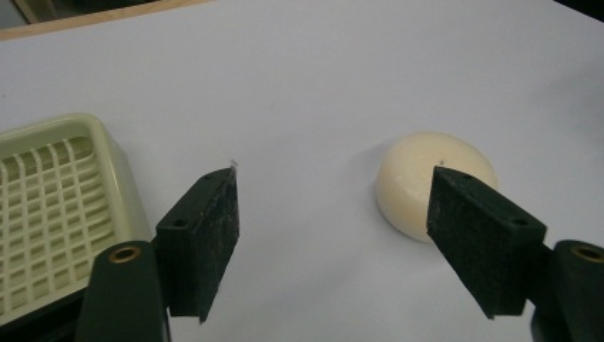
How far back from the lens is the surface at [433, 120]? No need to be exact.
0.25 meters
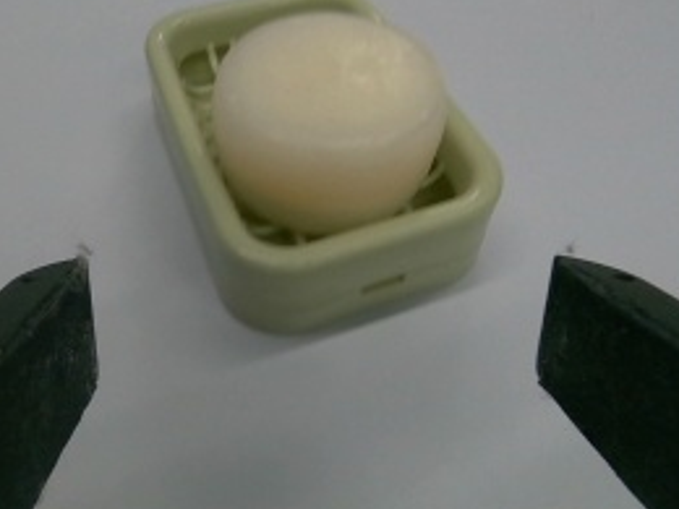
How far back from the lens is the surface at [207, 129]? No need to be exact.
0.19 meters
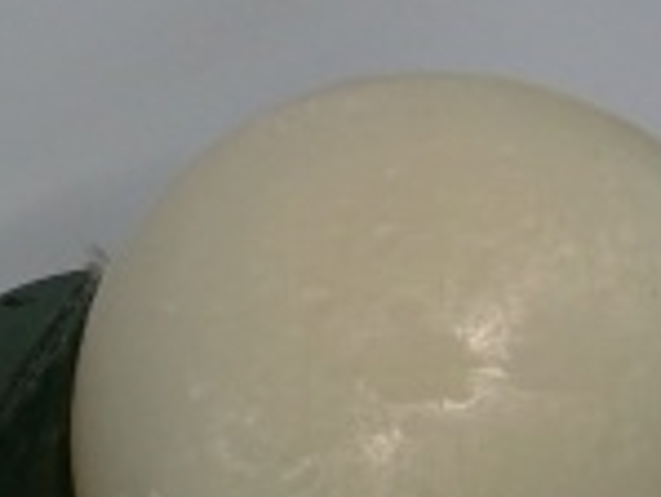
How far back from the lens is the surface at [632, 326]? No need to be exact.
0.07 meters
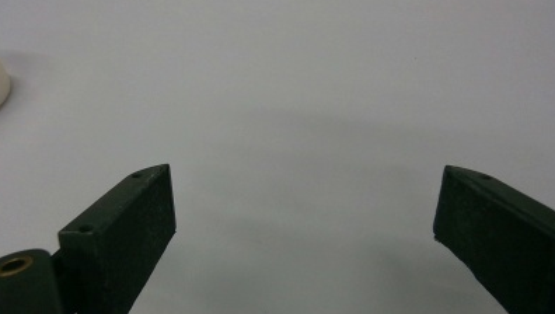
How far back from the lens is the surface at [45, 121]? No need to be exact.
0.17 meters
